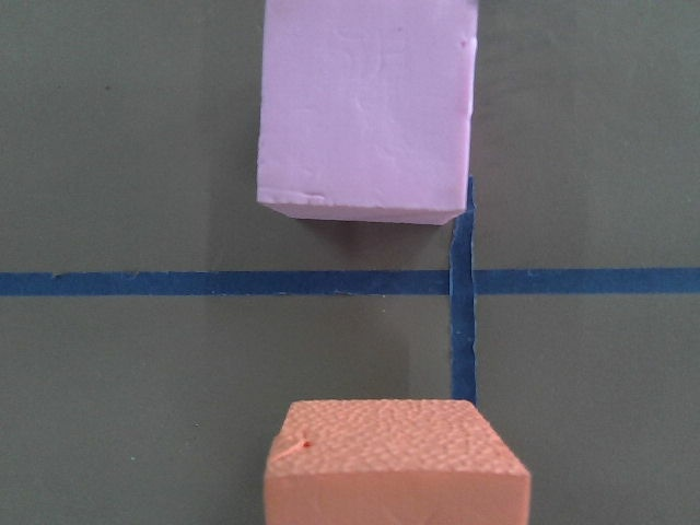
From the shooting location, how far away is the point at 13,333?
0.20 meters

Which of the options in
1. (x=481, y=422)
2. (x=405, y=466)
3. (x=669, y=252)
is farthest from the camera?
(x=669, y=252)

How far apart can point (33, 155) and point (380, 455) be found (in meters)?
0.18

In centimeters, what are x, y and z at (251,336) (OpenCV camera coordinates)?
(-3.9, 2.8, 20.0)

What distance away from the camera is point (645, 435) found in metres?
0.19

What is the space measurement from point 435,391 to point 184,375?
9.9 centimetres

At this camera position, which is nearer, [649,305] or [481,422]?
[481,422]

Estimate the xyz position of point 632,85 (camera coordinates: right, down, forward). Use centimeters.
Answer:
(10.8, -6.9, 19.4)

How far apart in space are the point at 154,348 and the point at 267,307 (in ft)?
0.16

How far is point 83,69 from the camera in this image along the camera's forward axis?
20.3 centimetres

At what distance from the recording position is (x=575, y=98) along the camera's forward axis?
0.20 metres

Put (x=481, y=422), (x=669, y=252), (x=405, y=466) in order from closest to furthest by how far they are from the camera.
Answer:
(x=405, y=466)
(x=481, y=422)
(x=669, y=252)

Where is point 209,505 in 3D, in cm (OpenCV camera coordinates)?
(-5.6, 9.5, 20.0)

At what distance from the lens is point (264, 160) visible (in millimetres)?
141

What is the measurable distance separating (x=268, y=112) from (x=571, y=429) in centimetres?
16.0

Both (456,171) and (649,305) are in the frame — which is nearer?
(456,171)

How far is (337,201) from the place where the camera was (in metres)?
0.14

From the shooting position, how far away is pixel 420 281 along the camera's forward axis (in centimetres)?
19.7

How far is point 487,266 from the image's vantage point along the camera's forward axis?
0.20 m

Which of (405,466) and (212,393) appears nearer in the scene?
(405,466)

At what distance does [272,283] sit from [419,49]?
10.2cm

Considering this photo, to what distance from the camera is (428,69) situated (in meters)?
0.14

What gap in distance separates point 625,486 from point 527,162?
130 millimetres
